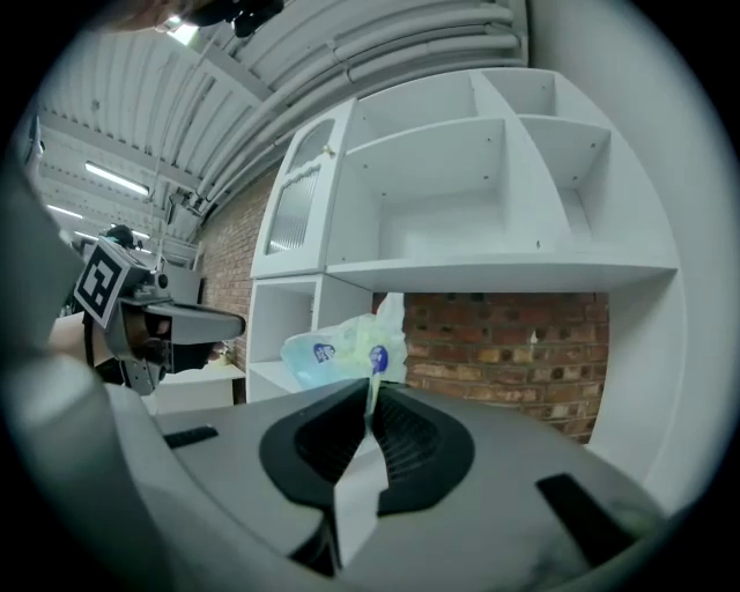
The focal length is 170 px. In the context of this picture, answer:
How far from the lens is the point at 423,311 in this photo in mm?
536

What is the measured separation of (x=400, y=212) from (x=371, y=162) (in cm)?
19.3

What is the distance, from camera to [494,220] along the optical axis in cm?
41.1

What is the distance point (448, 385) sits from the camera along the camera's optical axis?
469 mm

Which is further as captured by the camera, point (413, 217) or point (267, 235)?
point (413, 217)

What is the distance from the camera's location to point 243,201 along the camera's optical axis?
4.733 feet

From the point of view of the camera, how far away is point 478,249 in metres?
0.426

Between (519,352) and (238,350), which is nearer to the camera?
(519,352)

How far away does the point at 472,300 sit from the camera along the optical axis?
47.7 cm

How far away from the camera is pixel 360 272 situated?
31.8 centimetres

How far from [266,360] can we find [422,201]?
2.311 ft

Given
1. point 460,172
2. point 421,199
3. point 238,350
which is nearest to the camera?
point 460,172

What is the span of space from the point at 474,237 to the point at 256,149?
183.1 cm

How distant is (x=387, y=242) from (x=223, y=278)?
161.0cm

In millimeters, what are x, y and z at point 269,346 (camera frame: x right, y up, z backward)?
(-316, -163, -488)

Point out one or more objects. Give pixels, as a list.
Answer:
- pack [343,348]

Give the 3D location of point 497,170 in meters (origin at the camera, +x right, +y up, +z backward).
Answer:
(0.332, 0.326, -0.342)

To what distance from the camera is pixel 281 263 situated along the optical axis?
38.6 centimetres
